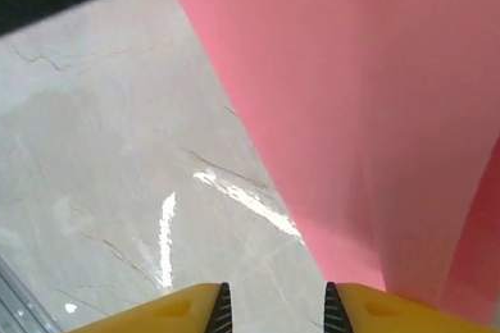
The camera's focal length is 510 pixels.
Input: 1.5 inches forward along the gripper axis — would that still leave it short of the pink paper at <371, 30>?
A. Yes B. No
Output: B.
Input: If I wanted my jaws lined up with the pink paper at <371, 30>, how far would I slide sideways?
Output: 1.6 centimetres to the right
